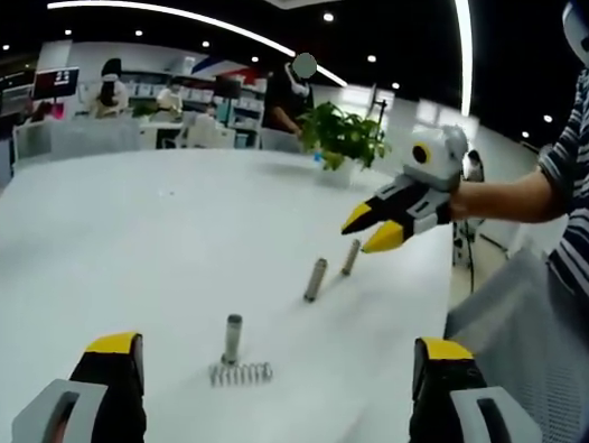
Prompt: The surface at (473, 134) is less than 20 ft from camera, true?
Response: yes

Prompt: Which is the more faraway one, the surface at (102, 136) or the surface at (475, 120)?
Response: the surface at (475, 120)

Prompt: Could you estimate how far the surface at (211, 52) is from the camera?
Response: approximately 13 ft

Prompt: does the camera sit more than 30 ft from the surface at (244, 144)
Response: no

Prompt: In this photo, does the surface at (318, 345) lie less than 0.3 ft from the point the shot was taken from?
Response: no

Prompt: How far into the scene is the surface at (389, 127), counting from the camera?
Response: approximately 15 ft

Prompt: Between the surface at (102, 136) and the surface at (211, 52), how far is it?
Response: approximately 16 ft

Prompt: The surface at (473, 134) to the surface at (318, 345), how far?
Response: approximately 17 ft

